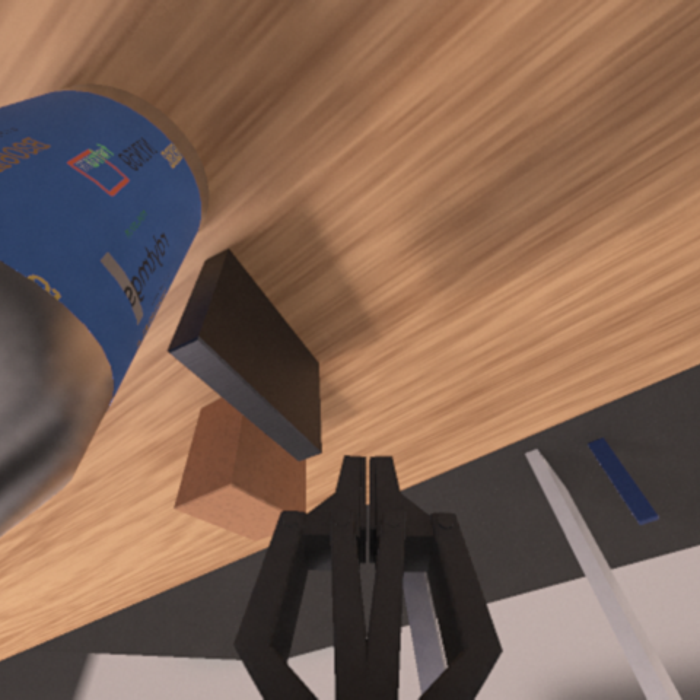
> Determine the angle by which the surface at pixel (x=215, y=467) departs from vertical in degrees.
0°
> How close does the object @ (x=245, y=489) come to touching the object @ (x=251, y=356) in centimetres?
3 cm
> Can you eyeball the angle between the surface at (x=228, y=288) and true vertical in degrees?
0°
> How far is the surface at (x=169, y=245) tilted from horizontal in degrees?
90°
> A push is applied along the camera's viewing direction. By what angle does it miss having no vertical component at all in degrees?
47°
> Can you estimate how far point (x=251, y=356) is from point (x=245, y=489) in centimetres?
8 cm
